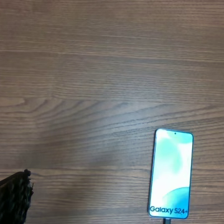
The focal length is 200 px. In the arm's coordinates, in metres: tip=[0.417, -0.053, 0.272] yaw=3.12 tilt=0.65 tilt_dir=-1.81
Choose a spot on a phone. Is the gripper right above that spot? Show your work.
Phone: pixel (172, 173)
Where the gripper would land: (100, 157)
Offset right in the image ≈ 0.133 m
Offset up in the image ≈ -0.027 m
Image right, in the arm's axes = (cos(yaw), sin(yaw)) = (cos(3.12), sin(3.12)) = (-1.000, 0.022)
Image up, in the arm's axes = (-sin(yaw), cos(yaw)) = (-0.022, -1.000)
Move = offset right * image right + offset up * image up = 0.133 * (-1.000, 0.022) + (-0.027) * (-0.022, -1.000) = (-0.132, 0.030) m
Goal = tip + move = (0.417, -0.053) + (-0.132, 0.030) = (0.285, -0.023) m
Length of the move = sqrt((-0.132)^2 + 0.030^2) = 0.135 m
Lined up (within 0.02 m)? 0.135 >= 0.02, so no
